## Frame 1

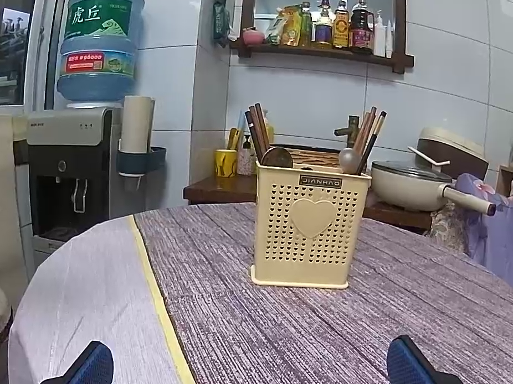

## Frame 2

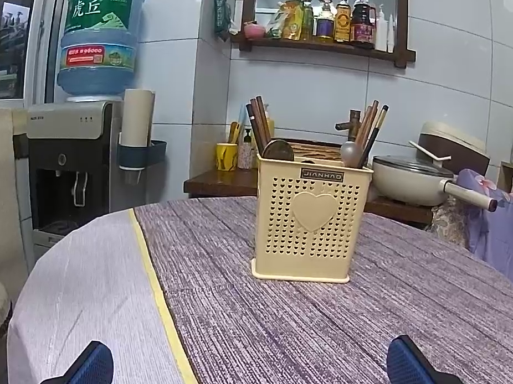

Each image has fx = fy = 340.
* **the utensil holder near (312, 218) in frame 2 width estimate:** 13 centimetres.
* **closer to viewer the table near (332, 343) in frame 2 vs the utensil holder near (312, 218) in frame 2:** The table.
